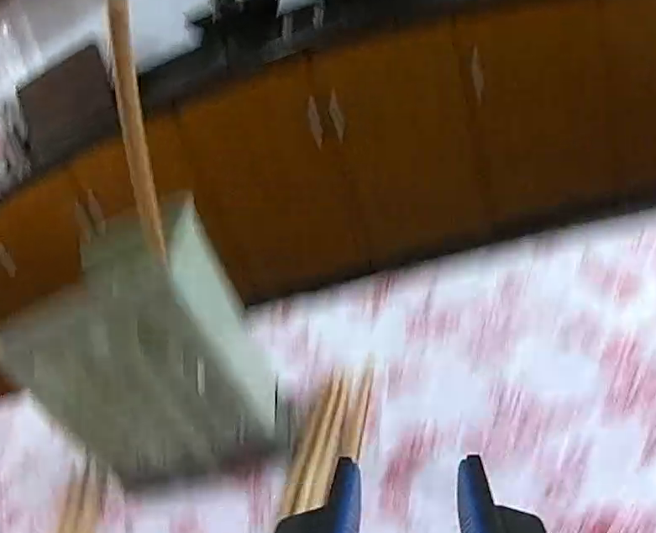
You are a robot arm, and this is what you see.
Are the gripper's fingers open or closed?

The gripper is open, with a gap between its two fingers.

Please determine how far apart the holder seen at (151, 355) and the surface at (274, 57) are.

Measured point to point, the holder seen at (151, 355) and the surface at (274, 57) are 1184mm apart.

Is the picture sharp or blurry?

It is blurry, as if the camera was moving.

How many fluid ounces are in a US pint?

16 fluid ounces

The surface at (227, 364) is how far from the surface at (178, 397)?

Straight-line distance, the surface at (178, 397) to the surface at (227, 364): 35mm.

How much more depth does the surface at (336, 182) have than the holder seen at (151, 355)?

The surface at (336, 182) is farther from the camera than the holder seen at (151, 355) by 1198mm.

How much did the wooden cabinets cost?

Can't tell from the photo.

